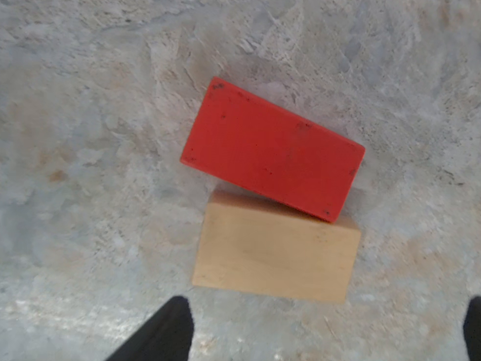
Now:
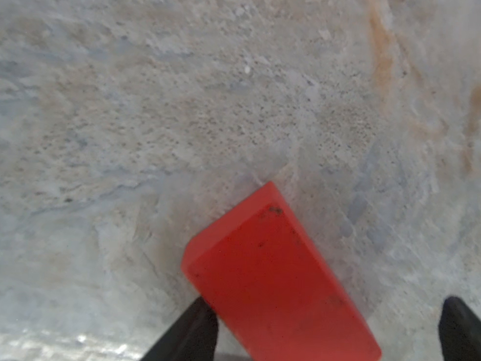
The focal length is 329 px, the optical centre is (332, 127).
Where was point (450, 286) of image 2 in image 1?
[434, 126]
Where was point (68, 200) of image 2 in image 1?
[128, 20]
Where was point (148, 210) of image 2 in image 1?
[188, 34]
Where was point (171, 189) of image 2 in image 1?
[204, 18]
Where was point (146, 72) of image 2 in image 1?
out of view
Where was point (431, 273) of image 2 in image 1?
[417, 112]
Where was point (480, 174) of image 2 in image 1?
[457, 28]
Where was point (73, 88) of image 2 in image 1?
out of view
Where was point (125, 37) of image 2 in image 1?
out of view
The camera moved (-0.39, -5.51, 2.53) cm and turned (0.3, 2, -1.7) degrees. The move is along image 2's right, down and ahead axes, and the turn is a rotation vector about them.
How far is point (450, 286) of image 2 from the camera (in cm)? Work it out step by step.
In image 1: (434, 126)
Lens distortion: small, but non-square pixels can throw off triangulation
Estimated depth ≈ 12.6 cm
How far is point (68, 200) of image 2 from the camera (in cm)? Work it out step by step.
In image 1: (128, 20)
Lens distortion: small, but non-square pixels can throw off triangulation
Estimated depth ≈ 8.8 cm
